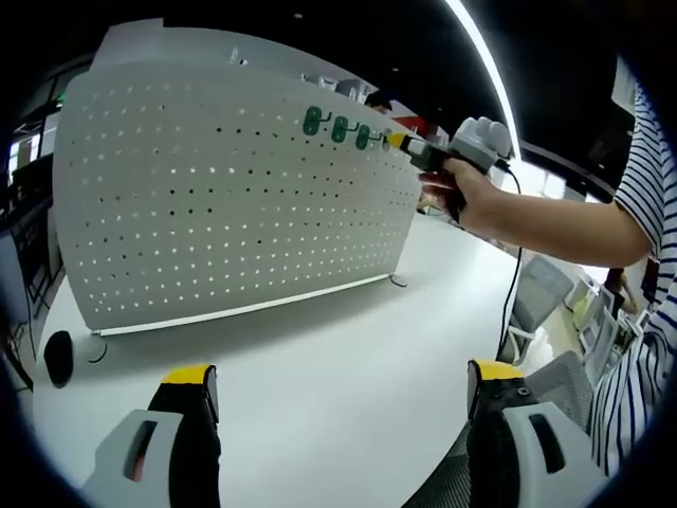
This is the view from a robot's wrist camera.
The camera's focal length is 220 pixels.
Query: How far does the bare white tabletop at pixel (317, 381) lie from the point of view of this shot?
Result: It's roughly 27.1 centimetres from the lens.
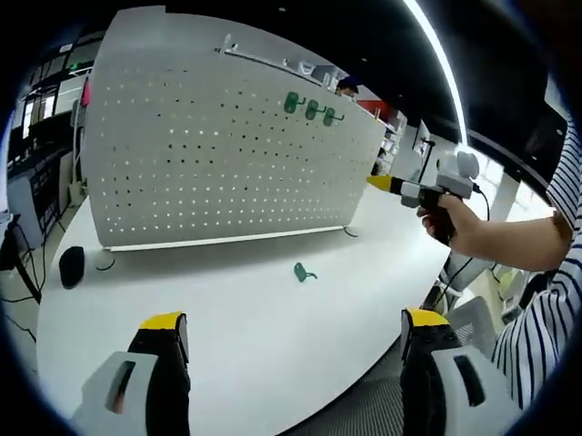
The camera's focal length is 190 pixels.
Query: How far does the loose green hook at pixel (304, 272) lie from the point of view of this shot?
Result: It's roughly 37.1 centimetres from the lens.
